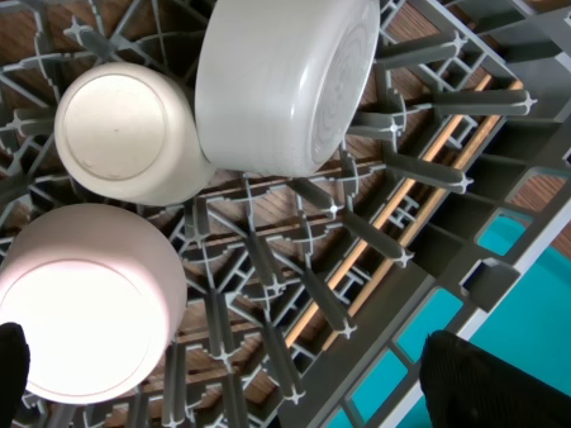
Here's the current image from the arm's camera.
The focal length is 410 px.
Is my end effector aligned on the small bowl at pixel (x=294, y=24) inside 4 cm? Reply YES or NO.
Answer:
NO
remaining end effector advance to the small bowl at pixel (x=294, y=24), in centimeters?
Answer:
about 10.3 cm
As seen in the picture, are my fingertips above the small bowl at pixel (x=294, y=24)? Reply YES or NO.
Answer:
NO
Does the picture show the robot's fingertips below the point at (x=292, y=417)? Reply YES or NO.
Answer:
NO
